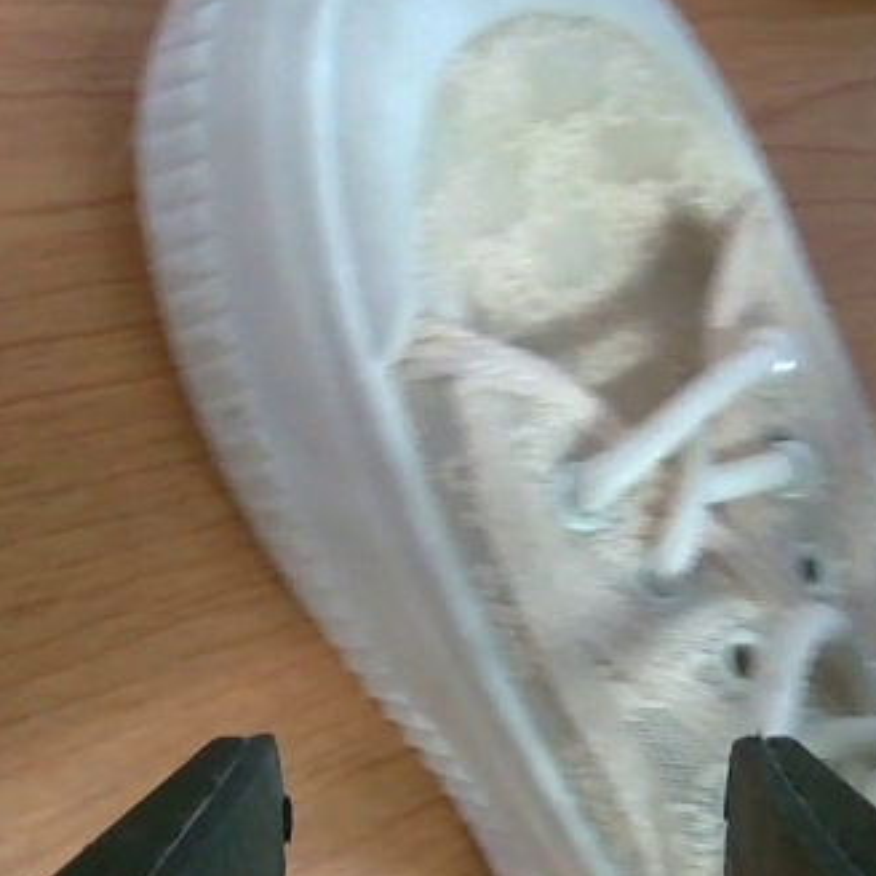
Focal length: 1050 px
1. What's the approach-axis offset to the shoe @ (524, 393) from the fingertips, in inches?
I'd say 1.8 in.
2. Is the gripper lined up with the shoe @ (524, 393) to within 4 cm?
Yes
